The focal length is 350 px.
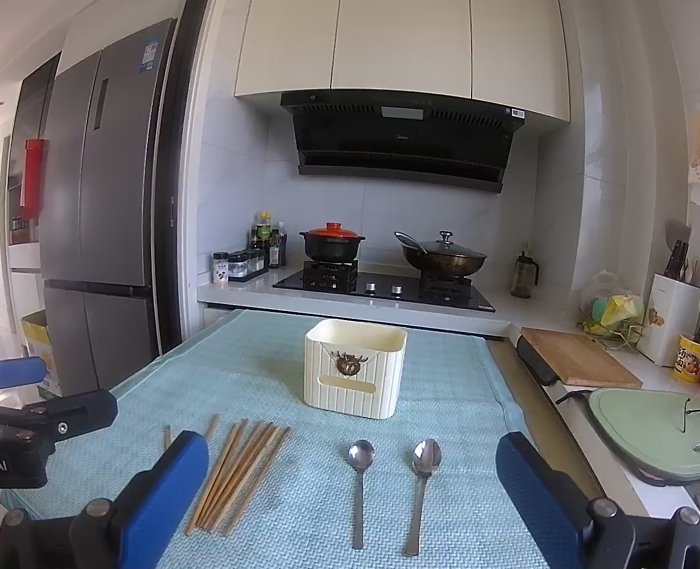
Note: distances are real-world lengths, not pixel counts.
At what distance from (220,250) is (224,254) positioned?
0.456 ft

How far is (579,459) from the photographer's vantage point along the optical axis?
17.04 inches

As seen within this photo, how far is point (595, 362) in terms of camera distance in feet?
2.074

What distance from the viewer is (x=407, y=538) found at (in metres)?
0.308

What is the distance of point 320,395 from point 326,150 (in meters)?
1.136

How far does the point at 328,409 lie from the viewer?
570 mm

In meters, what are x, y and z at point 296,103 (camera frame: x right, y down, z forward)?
(-0.193, -0.676, 1.165)

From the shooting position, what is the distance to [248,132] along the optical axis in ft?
4.460

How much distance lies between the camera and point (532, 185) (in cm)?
141.1

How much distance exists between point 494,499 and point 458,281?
0.933 m

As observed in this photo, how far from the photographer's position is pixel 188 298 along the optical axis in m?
1.084

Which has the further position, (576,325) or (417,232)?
(417,232)

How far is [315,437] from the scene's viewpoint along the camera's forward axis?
48.8cm

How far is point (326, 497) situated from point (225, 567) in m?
0.160

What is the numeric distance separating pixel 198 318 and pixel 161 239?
307 millimetres

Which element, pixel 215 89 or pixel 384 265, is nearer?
pixel 215 89

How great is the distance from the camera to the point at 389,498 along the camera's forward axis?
372mm

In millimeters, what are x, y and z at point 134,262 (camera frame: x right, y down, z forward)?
(-778, -103, 1094)

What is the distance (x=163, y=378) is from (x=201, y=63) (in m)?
0.979

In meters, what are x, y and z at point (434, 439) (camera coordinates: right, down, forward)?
(0.135, 0.242, 0.500)

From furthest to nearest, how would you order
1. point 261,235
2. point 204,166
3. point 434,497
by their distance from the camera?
point 261,235 > point 204,166 > point 434,497

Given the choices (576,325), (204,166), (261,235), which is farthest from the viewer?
(261,235)
